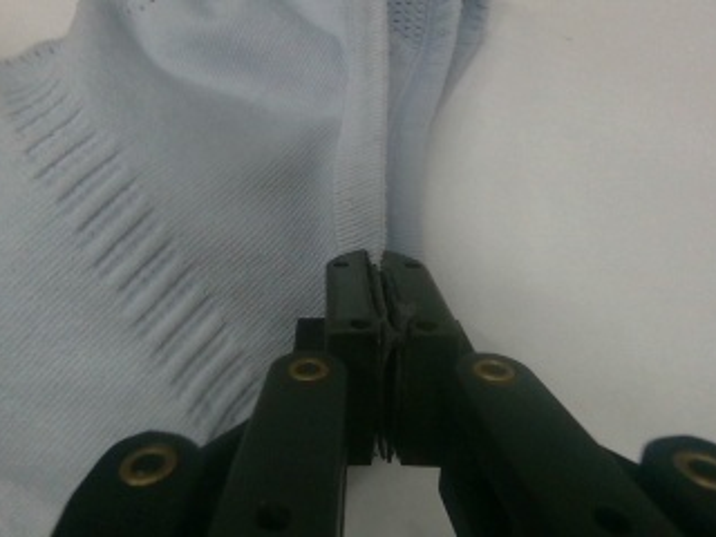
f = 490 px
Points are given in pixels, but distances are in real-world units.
Prompt: How far from pixel (148, 52) is pixel (231, 63)?
Response: about 3.4 cm

Prompt: Can you tell how far pixel (491, 262) is from the camera?
Response: about 16.6 cm

Prompt: camera to pixel (551, 307) distance pls
Response: about 15.9 cm

Prompt: Give an estimate of the distance between pixel (491, 262) and pixel (338, 119).
Response: about 7.2 cm

